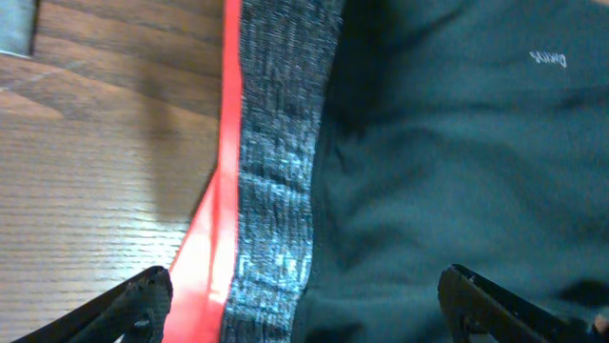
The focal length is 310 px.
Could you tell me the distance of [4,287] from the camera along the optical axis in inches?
5.30

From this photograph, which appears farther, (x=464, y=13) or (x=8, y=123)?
(x=464, y=13)

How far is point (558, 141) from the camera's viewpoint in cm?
18.3

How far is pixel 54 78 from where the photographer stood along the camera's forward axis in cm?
12.8

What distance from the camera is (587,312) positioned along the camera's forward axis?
7.62 inches

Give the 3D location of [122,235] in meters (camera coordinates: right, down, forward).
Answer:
(-0.086, 0.029, 0.143)

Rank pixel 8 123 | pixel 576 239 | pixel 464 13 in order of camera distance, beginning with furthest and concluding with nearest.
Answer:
pixel 576 239 > pixel 464 13 > pixel 8 123

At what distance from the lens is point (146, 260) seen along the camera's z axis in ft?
0.481

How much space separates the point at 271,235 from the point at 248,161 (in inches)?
1.35

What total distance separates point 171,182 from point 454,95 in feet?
0.492

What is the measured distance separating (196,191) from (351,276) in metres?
0.089

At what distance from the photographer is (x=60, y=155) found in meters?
0.132

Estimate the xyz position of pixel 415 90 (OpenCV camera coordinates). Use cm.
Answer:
(5.6, -4.2, 15.8)

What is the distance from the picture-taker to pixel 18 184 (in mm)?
130

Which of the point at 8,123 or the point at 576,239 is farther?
the point at 576,239

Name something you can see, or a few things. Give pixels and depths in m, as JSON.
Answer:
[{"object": "grey waistband", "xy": [277, 191], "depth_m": 0.141}]

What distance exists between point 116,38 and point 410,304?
0.195 metres

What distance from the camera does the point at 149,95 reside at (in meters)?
0.137
